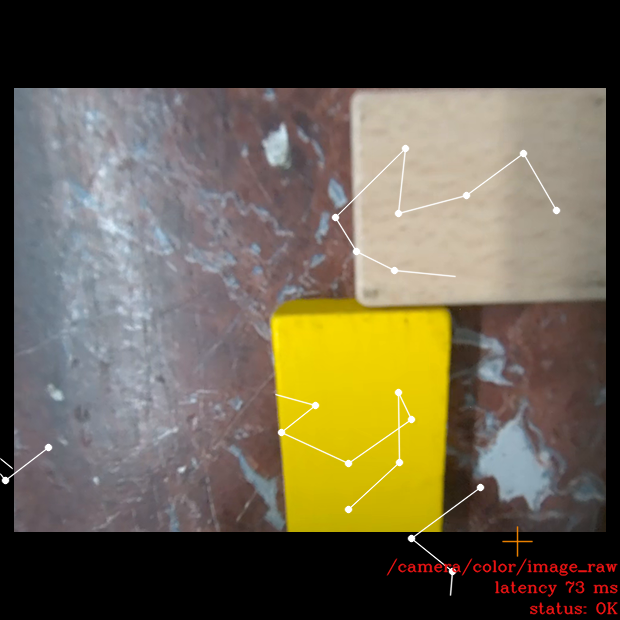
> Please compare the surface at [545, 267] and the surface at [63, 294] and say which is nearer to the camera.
The surface at [545, 267].
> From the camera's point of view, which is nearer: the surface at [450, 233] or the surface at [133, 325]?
The surface at [450, 233].
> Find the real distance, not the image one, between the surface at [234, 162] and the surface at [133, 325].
1.4 in.
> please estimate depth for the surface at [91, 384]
3.5 in.
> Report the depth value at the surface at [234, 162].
3.0 in.
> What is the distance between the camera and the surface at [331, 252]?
3.1 in.
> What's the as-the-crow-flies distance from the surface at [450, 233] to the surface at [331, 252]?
1.0 in.
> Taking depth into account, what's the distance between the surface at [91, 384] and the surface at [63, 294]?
0.7 in.
